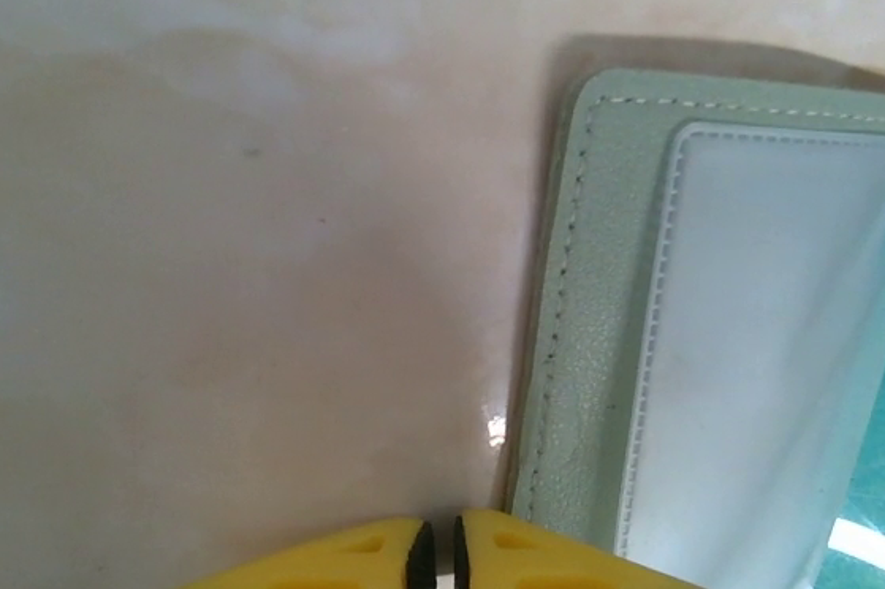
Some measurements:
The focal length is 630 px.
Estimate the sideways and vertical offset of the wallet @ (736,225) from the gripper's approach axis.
Right by 4.2 cm / up by 4.4 cm.
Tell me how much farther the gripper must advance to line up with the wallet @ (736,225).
1.5 cm.
